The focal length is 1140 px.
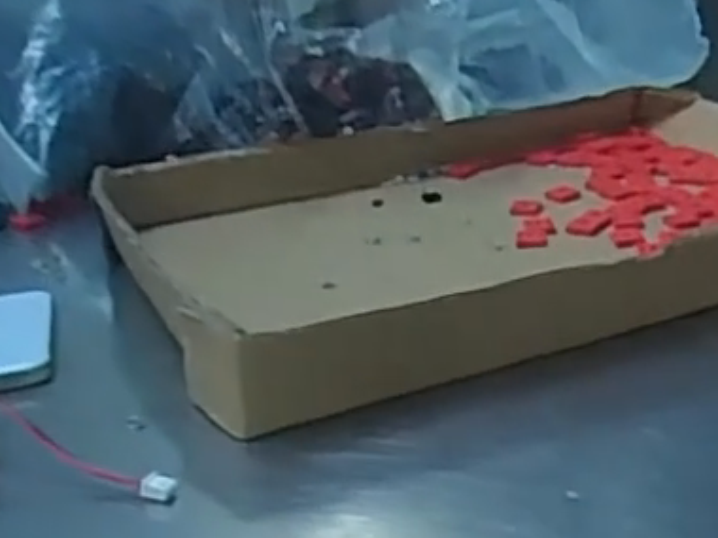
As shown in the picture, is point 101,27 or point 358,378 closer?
point 358,378

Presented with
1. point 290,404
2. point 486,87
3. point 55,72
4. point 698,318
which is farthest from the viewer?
point 486,87

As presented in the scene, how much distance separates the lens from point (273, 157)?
0.581 m

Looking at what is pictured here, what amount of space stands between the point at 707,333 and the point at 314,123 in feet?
0.888

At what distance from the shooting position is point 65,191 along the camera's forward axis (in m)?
0.606

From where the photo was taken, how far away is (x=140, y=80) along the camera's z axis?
634 mm

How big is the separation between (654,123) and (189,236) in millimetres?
269

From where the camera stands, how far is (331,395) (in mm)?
369

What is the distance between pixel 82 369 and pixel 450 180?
23.1 cm

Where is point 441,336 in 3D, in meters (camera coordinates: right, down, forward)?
(0.027, 0.022, 0.374)

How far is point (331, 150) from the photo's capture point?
1.937 feet

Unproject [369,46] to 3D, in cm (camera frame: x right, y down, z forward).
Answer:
(0.7, -15.1, 77.1)

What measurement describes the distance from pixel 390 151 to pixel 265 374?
0.869ft

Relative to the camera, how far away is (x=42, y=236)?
0.594 meters

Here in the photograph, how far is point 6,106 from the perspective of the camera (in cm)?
63.5

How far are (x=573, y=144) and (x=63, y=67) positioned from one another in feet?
0.916

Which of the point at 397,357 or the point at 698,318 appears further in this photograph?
the point at 698,318

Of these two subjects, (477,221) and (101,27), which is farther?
(101,27)

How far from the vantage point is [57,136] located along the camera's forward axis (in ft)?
1.999

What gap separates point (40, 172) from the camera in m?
0.593

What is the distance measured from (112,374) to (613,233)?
220 mm

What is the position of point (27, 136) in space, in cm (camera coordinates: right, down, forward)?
(-17.4, -7.0, 61.8)

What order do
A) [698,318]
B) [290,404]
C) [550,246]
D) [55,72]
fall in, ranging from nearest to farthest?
[290,404] → [698,318] → [550,246] → [55,72]
